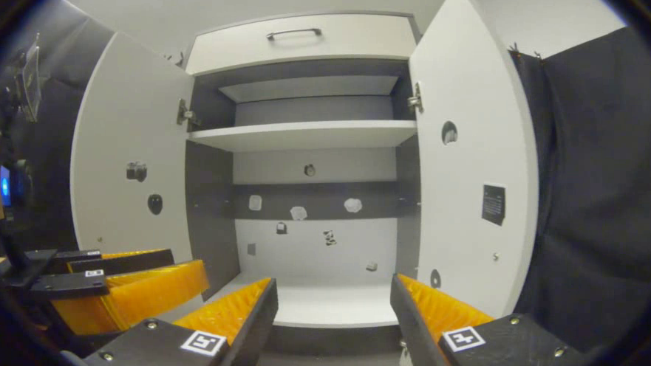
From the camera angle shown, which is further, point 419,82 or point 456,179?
point 419,82

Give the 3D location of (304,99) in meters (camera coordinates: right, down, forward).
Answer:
(-0.062, -0.278, 0.662)

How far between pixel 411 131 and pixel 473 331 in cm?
43.6

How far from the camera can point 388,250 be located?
648 mm

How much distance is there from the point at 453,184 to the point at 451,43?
213 millimetres

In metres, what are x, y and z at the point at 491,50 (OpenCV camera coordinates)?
(0.156, -0.144, 0.150)

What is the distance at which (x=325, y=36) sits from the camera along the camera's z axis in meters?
0.391

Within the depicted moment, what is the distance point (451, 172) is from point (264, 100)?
0.581 m

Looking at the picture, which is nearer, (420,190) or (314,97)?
(420,190)

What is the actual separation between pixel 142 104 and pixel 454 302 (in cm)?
43.0

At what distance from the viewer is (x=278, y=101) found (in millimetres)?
663

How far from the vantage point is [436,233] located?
1.094ft

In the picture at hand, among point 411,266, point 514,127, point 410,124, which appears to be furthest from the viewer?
point 411,266

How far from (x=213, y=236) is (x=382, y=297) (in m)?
0.462

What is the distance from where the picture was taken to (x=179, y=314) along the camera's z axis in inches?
12.53

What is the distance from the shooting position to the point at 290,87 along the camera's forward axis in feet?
1.864

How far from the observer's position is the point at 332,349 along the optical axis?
48.9 cm

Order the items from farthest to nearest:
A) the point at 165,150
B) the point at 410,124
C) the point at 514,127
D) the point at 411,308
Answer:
the point at 410,124 → the point at 165,150 → the point at 514,127 → the point at 411,308

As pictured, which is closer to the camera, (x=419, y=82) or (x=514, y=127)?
(x=514, y=127)

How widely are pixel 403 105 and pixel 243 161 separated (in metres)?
0.466

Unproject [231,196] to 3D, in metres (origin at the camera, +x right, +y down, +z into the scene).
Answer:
(-0.268, 0.044, 0.642)

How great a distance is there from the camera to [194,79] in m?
0.388

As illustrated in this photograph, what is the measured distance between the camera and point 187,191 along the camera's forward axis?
1.370ft
